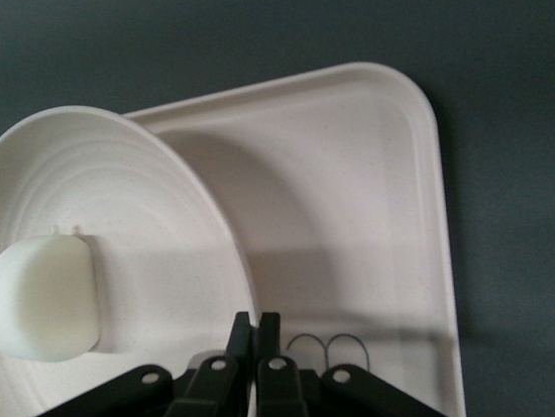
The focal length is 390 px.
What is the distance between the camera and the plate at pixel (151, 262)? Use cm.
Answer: Approx. 18.1 centimetres
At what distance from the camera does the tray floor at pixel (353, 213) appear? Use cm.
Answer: Approx. 18.3 centimetres
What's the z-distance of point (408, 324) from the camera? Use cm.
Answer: Approx. 17.4 centimetres
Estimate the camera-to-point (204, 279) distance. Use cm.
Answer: Approx. 17.2 centimetres
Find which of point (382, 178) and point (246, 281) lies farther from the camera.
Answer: Point (382, 178)
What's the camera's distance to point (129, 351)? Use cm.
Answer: Approx. 18.8 centimetres
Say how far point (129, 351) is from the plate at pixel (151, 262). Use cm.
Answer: Approx. 4.7 centimetres
